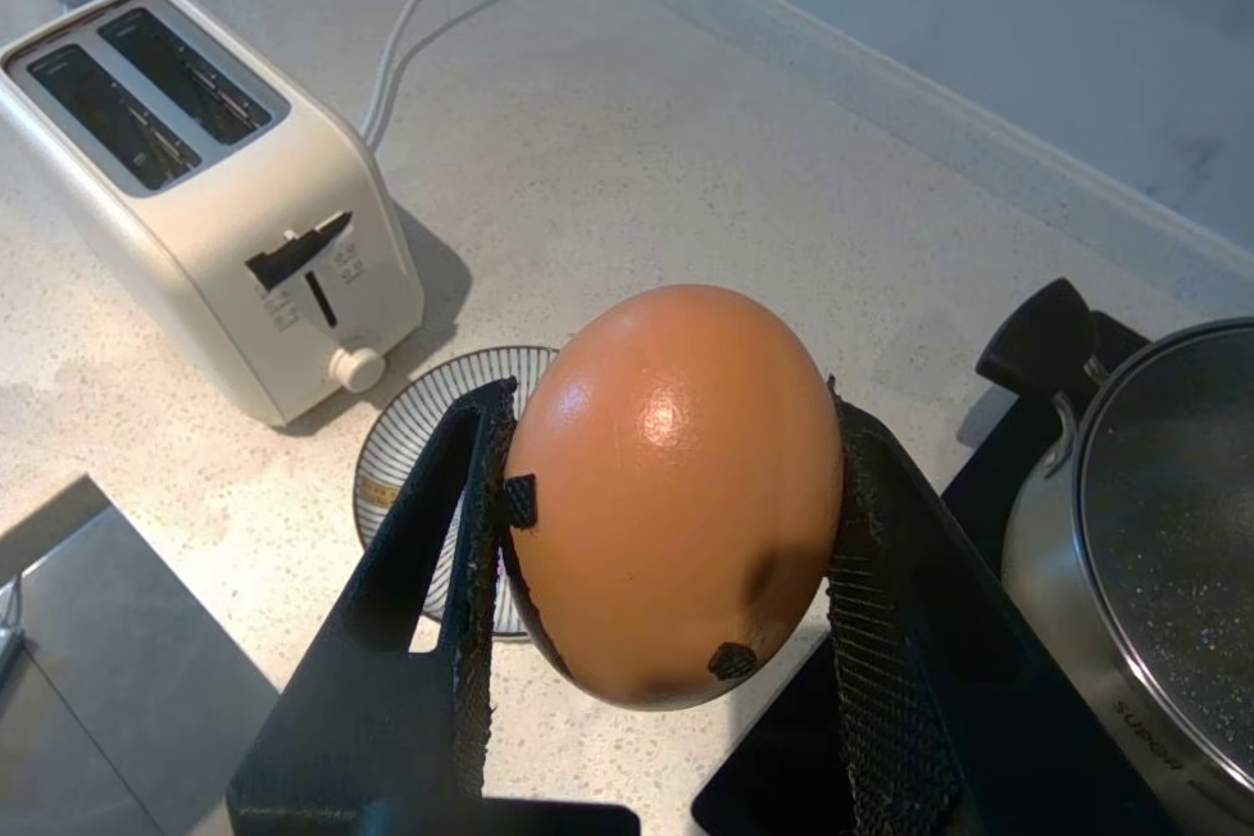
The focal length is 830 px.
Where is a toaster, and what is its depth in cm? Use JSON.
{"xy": [213, 172], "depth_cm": 39.5}
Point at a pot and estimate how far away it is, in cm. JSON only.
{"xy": [1204, 544], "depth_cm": 35.0}
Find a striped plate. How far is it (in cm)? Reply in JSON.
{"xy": [407, 422], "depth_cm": 49.7}
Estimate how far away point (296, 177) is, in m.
0.396
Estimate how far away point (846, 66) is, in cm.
63.5
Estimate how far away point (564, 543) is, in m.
0.100
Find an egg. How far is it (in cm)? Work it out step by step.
Position in the image: (675, 458)
Opposite edges: (520, 494), (840, 499)
Size in the image = √((840 - 520)² + (499 - 494)²) = 320 px
True size ≈ 4.0 cm
Depth = focal length · true size / size in the image = 830 · 4.0 / 320 = 10.4 cm
